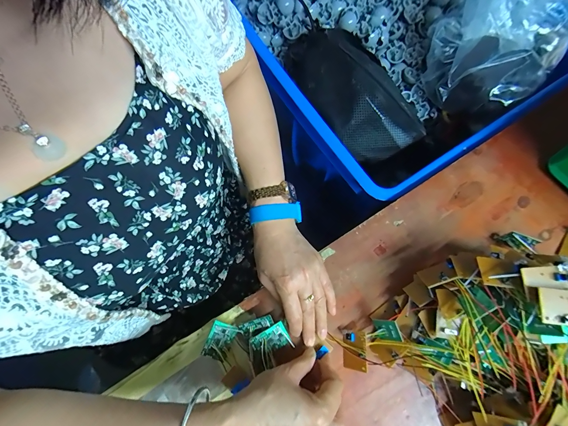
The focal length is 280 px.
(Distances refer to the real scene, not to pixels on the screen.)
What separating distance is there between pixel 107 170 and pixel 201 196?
7.9cm

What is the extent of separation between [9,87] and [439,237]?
1.431 ft

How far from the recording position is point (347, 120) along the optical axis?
0.467 meters

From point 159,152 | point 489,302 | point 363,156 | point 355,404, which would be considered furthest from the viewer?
point 363,156

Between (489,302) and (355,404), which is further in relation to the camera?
(355,404)

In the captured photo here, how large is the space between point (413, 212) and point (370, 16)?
0.451 metres

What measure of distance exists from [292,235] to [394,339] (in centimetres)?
16.4

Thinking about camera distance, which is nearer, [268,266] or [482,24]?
[268,266]

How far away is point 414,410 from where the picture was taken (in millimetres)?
324

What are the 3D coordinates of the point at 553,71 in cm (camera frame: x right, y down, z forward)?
(50.1, -26.2, 51.7)

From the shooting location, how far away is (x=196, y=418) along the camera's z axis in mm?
237

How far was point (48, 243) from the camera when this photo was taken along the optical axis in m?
0.177

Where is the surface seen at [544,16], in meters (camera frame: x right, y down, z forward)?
(0.448, -0.337, 0.478)

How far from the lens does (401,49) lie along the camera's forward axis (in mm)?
577

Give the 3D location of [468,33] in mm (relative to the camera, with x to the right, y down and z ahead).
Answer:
(325, -315, 489)

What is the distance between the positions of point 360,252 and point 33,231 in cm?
33.0

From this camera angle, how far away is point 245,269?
1.475 feet

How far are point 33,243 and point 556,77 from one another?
0.774 metres

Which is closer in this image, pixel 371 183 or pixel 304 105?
pixel 371 183

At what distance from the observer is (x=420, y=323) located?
323 millimetres

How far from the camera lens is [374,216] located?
0.387 m

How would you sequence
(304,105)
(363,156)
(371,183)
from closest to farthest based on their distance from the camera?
1. (371,183)
2. (304,105)
3. (363,156)

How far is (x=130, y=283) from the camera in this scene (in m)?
0.232
